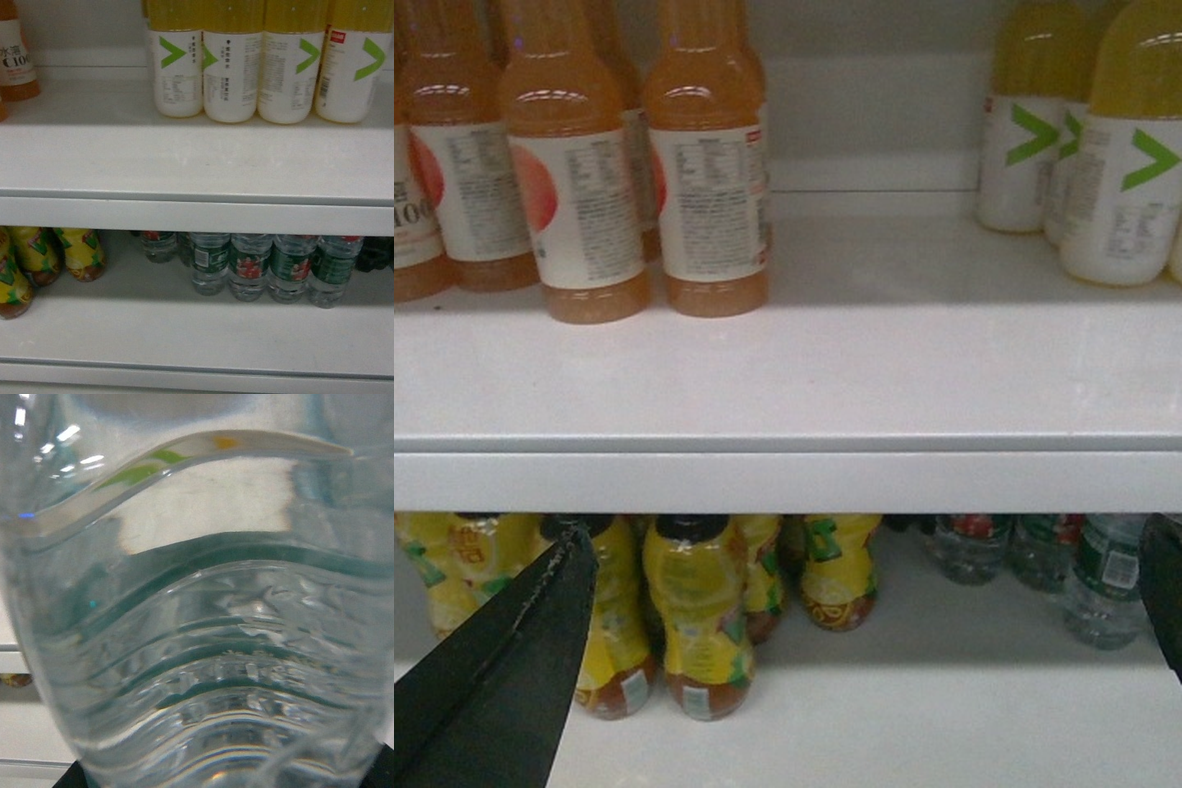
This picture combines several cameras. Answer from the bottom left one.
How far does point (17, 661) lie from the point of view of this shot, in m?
0.331 meters.
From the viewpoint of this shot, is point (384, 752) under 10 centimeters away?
yes
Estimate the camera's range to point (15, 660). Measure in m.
About 0.329 meters from the camera.
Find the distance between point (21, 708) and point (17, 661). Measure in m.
Just about 0.362 meters.
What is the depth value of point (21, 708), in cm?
Point (21, 708) sits about 61.8 centimeters away.
